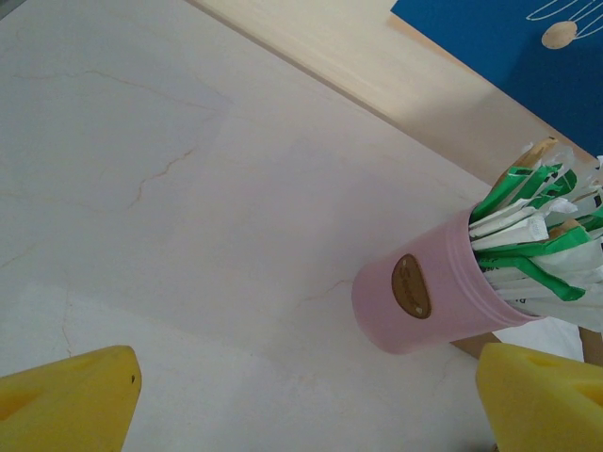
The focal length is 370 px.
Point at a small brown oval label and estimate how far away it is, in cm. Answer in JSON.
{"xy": [411, 294], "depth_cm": 32.4}
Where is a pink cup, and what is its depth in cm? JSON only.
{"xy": [407, 314], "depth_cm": 33.1}
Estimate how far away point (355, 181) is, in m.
0.48
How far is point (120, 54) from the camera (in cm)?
39.4
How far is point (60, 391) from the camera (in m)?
0.07
